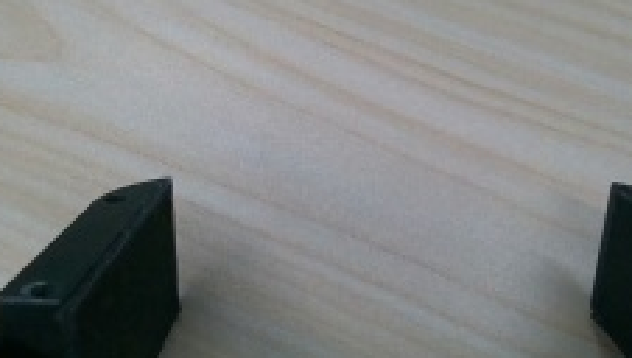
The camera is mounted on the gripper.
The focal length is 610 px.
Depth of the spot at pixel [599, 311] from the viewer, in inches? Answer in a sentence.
In camera coordinates, the spot at pixel [599, 311] has a depth of 4.0 inches.

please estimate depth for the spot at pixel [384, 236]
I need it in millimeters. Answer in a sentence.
From the lens, the spot at pixel [384, 236] is about 112 millimeters away.

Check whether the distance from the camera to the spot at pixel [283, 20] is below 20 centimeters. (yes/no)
Yes

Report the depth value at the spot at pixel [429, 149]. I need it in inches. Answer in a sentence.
The spot at pixel [429, 149] appears at a camera distance of 4.8 inches.

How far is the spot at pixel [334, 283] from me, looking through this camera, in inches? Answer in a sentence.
The spot at pixel [334, 283] lies at roughly 4.2 inches from the camera.

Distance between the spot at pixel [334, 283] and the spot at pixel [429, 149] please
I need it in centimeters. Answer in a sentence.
distance from the spot at pixel [334, 283] to the spot at pixel [429, 149] is roughly 3.4 centimeters

